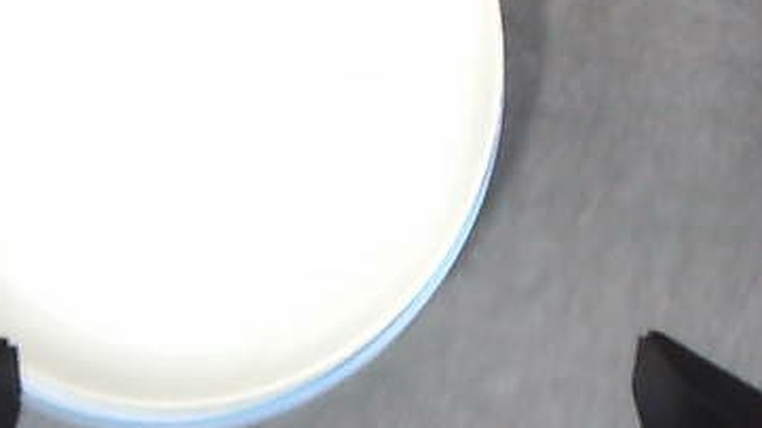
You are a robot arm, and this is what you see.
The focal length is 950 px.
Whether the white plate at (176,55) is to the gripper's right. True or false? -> false
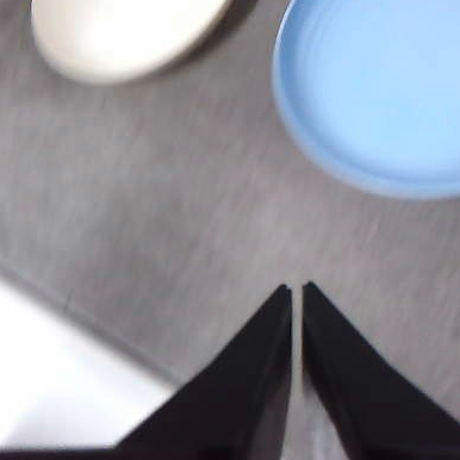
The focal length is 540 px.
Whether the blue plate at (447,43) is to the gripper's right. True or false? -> true
